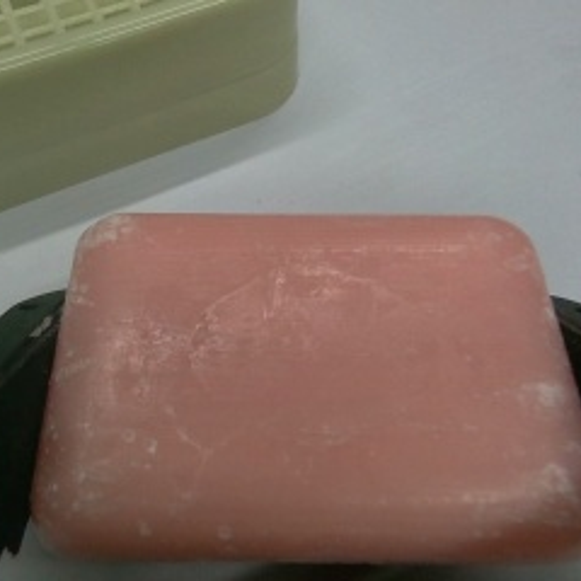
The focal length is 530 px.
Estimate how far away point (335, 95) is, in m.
0.139
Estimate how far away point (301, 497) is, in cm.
6.3
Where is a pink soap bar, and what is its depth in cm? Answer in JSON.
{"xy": [313, 410], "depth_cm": 6.8}
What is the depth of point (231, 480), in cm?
6.4
